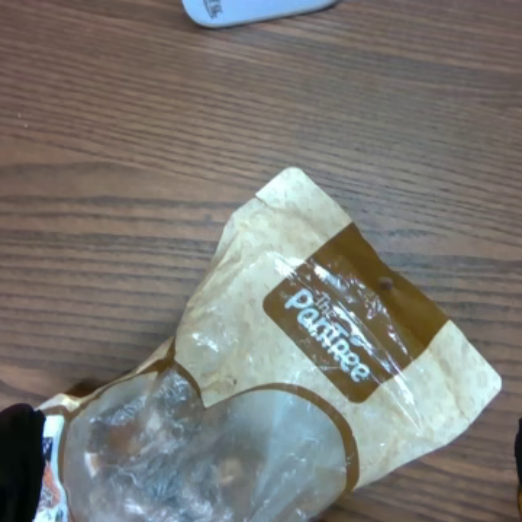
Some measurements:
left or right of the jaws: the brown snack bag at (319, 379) right
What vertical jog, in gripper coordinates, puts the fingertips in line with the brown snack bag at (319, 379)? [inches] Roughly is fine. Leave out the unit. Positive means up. -3
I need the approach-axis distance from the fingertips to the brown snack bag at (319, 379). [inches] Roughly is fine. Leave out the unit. 4
